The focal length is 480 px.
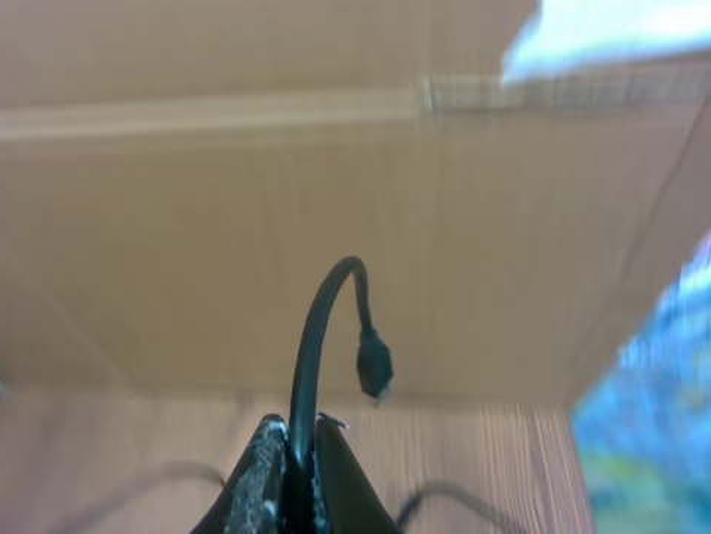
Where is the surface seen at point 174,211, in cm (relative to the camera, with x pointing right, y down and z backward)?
(-14.7, -4.5, -37.6)

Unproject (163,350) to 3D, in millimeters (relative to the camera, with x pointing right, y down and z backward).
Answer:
(-229, 100, -555)

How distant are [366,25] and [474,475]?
20.10 inches

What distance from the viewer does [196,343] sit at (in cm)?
53.9

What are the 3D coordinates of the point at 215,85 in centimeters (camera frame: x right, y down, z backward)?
(-8.8, -11.4, -29.3)

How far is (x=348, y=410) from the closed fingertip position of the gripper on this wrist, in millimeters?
573

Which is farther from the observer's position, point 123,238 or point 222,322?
point 222,322

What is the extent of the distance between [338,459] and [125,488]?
65.0cm

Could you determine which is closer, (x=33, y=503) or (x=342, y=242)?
(x=342, y=242)

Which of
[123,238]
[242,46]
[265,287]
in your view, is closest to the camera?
[242,46]

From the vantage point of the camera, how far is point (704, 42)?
274mm

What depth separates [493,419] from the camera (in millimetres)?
626

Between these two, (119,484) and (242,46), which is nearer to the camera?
(242,46)

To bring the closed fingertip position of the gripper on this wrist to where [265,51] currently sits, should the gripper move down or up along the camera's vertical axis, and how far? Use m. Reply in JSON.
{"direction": "up", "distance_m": 0.161}

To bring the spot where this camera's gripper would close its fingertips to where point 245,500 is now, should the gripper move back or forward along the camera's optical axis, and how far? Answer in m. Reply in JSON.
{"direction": "back", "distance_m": 0.035}

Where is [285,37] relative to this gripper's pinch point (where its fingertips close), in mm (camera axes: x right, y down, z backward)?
(-31, -165, -176)

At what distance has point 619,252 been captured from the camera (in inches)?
15.78

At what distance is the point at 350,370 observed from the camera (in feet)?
1.84

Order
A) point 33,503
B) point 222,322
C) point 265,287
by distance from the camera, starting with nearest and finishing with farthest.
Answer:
point 265,287 < point 222,322 < point 33,503

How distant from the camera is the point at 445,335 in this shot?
50.5cm

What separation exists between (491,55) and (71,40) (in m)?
0.25

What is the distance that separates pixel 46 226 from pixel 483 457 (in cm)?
53.7

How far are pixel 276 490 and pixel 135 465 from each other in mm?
659

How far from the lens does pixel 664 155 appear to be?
328 millimetres

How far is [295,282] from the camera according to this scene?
0.44 m

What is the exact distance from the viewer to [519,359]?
53.2 cm

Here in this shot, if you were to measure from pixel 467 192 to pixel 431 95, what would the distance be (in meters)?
0.08
